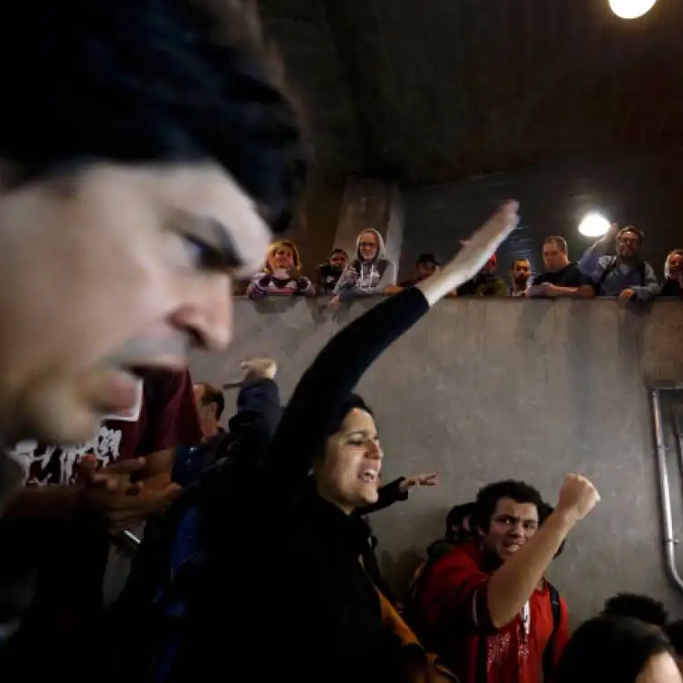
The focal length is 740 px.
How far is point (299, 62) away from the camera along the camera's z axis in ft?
14.1

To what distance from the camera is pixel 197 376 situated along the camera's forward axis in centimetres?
274

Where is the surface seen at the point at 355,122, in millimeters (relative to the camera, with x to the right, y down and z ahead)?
(88, -1415, 4815)

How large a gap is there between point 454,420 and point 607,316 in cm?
69

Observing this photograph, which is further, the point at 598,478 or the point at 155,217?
the point at 598,478

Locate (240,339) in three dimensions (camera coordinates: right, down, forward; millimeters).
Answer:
(-392, -7, 2897)

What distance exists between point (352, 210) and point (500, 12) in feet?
5.64

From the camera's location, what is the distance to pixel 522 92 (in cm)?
441

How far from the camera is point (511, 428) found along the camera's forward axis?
2.57 metres

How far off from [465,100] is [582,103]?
70 cm

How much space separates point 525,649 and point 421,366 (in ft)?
3.96

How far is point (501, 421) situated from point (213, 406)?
1013 millimetres

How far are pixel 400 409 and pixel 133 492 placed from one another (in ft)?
6.27

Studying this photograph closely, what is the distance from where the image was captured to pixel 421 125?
15.7 feet

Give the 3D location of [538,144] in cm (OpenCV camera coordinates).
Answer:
(127, -128, 484)

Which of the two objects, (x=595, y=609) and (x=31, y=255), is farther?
(x=595, y=609)

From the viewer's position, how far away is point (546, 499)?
245 cm

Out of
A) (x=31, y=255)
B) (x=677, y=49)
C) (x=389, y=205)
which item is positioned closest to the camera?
(x=31, y=255)

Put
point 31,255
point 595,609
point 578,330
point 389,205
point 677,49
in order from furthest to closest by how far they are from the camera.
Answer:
1. point 389,205
2. point 677,49
3. point 578,330
4. point 595,609
5. point 31,255

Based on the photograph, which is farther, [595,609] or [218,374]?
[218,374]

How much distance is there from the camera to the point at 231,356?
2842mm

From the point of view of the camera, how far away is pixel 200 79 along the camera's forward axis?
44 centimetres

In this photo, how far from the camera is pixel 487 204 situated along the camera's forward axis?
508cm
